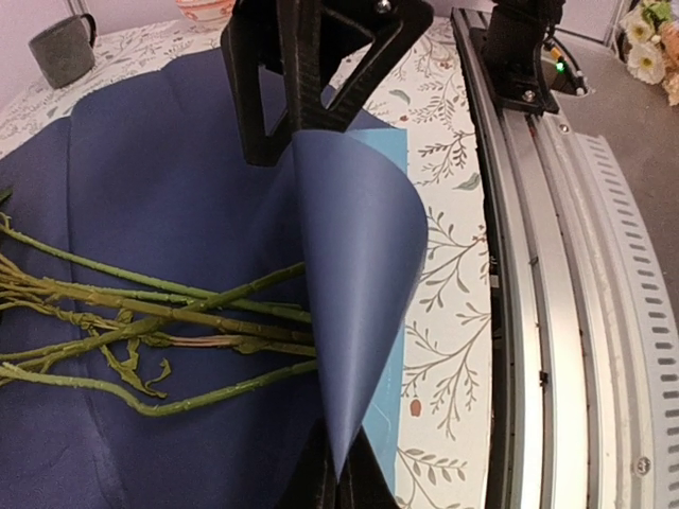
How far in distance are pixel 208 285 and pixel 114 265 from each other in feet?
0.24

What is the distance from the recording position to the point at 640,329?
167mm

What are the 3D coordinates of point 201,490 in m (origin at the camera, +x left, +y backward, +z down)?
(0.062, -0.133, 0.111)

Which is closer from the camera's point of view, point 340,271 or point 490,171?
point 340,271

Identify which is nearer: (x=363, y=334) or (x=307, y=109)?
(x=363, y=334)

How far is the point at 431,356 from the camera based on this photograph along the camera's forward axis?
17.1cm

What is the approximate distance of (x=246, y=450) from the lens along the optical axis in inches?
5.73

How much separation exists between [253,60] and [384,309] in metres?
0.14

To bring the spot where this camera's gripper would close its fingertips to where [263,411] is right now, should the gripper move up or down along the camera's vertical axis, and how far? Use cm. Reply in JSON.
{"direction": "down", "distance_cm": 2.5}

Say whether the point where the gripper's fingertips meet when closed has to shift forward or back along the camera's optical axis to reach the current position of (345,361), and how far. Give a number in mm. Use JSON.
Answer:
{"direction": "back", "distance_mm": 19}

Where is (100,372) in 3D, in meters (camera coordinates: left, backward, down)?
(0.130, -0.163, 0.068)

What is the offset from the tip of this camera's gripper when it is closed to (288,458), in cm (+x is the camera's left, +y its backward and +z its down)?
(2.2, -5.0, 4.2)

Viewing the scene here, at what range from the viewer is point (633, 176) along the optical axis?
0.799 feet

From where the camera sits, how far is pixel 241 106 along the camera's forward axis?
157 mm

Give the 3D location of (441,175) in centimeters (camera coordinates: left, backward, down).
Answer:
(-7.5, -24.5, -5.2)

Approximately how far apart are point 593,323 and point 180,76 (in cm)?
44.3

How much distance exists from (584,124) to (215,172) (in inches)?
13.41

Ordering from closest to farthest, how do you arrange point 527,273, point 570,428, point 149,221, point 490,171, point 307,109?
point 307,109
point 570,428
point 527,273
point 149,221
point 490,171

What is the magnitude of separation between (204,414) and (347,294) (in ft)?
0.40

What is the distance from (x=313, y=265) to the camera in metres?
0.09

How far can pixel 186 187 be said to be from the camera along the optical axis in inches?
9.62

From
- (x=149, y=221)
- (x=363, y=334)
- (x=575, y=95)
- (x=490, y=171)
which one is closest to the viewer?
(x=363, y=334)

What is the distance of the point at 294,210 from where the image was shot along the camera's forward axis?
228 millimetres

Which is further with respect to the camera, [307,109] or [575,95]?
[575,95]

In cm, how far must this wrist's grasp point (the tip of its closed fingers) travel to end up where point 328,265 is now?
4.9

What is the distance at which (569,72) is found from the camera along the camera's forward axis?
340 mm

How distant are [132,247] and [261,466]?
0.524 ft
